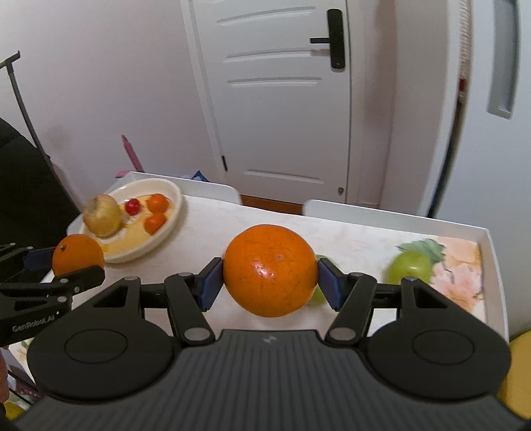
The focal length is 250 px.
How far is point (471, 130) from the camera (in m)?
0.24
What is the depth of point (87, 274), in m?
0.15
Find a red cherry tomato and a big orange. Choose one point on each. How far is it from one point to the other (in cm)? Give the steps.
Red cherry tomato: at (133, 205), depth ≈ 39.2 cm
Big orange: at (269, 265), depth ≈ 11.8 cm
Gap across the image ≈ 24.2 cm
Depth gap = 39.2 − 11.8 = 27.4 cm
Straight-line distance = √(gap across the image² + depth gap²) = √(24.2² + 27.4²) = 36.6 cm
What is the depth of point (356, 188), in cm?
129.7
